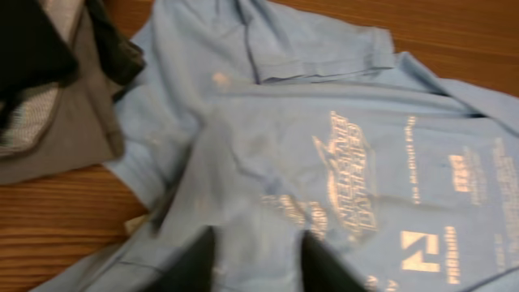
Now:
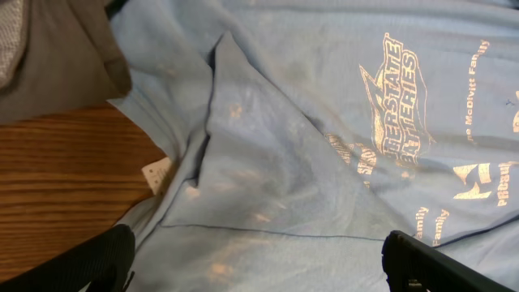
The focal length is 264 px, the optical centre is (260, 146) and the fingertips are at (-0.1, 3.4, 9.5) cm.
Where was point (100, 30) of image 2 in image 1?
[106, 112]
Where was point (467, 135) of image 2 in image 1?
[413, 193]
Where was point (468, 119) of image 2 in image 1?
[412, 179]
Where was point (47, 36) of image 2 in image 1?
[67, 115]
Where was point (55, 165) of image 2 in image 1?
[49, 220]
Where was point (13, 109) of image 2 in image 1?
[27, 169]
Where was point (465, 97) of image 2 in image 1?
[406, 160]
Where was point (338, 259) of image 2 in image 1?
out of view
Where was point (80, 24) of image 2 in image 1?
[92, 107]
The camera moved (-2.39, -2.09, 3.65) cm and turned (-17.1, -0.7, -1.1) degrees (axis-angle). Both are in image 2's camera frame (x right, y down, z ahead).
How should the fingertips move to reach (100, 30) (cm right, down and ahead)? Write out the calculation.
Same point in image 1: (106, 112)
Lens distortion: small
Corrected for the turn = (106, 112) rotated by (17.1, 0.7, 1.1) degrees = (98, 23)
Parallax in y = 23 - 30 = -7 px, too small to triangulate
Estimated depth ≈ 13.7 cm
Right of the camera = (x - centre x) · depth / focal length = (100 - 260) · 13.7 / 264 = -8.3 cm
Down from the camera = (y - centre y) · depth / focal length = (30 - 146) · 13.7 / 264 = -6.0 cm
Offset = (right, down, depth) - fingertips = (-8.3, -6.0, 13.7) - (-0.1, 3.4, 9.5) = (-8.2, -9.4, 4.2) cm
Would closing now pinch that exact spot? no
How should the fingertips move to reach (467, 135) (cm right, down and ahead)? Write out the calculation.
Same point in image 1: (413, 193)
Lens distortion: small
Corrected for the turn = (413, 193) rotated by (17.1, 0.7, 1.1) degrees = (416, 117)
Parallax in x = 416 - 467 = -51 px
Pixels from centre = 416 - 260 = 156 px
Depth = (focal length · move right - pixels from centre · move ahead) / parallax = (264 · (-2.39) - 156 · 3.65) / (-51) = (-630.96 - 569.4) / (-51) = -1200.36 / (-51) = 23.5 cm
Right of the camera ≈ 18.7 cm
Down from the camera ≈ -1.0 cm
Offset = (right, down, depth) - fingertips = (18.7, -1.0, 23.5) - (-0.1, 3.4, 9.5) = (18.8, -4.4, 14.0) cm
Would closing now pinch that exact spot? no
